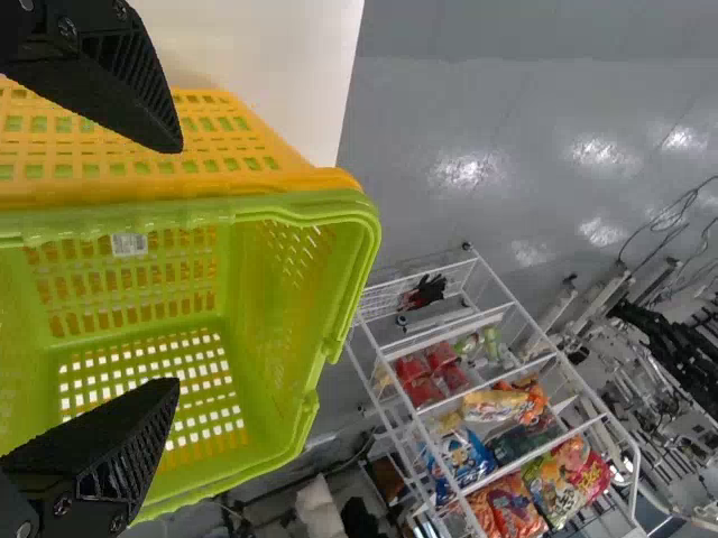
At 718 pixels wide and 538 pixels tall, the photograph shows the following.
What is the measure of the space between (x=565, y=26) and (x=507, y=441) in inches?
65.18

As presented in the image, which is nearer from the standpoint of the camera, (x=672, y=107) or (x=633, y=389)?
(x=672, y=107)

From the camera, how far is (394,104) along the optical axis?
4.487 ft

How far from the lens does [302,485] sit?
3518 mm

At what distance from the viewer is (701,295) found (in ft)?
18.345

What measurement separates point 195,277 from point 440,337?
1463 millimetres

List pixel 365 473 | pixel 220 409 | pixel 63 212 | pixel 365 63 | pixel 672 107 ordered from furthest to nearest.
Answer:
pixel 365 473, pixel 672 107, pixel 365 63, pixel 220 409, pixel 63 212

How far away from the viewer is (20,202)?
0.566ft

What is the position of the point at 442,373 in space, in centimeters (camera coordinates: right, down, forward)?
(33.9, 43.9, 177.1)

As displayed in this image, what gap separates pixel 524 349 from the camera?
362.4 cm

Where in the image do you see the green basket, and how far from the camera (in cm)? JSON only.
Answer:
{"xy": [264, 369], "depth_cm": 46.9}

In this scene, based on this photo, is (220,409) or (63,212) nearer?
(63,212)

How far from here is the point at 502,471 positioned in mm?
1408

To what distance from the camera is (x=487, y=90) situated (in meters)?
1.498

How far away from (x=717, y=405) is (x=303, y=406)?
406.8 centimetres

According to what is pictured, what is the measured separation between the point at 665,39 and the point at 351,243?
2.089m

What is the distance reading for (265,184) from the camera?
224 mm

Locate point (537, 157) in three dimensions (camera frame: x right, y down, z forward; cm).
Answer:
(78.1, -46.7, 190.7)
